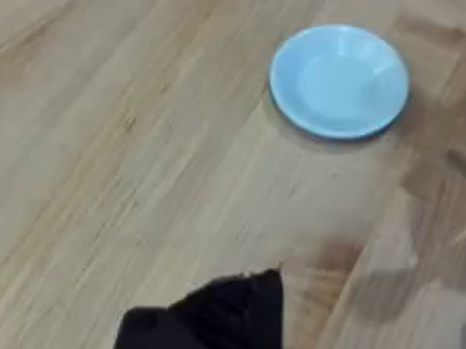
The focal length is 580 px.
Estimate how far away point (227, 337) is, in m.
0.135
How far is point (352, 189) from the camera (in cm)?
31.4
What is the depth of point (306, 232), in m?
0.303
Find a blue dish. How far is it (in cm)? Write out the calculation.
Pixel: (339, 75)
Endpoints: (270, 82), (408, 82)
Span in the image = 408 − 270 = 138 px
Actual span ≈ 7.9 cm
Depth = focal length × actual span ÷ span in the image = 580 × 7.9 ÷ 138 = 33.2 cm
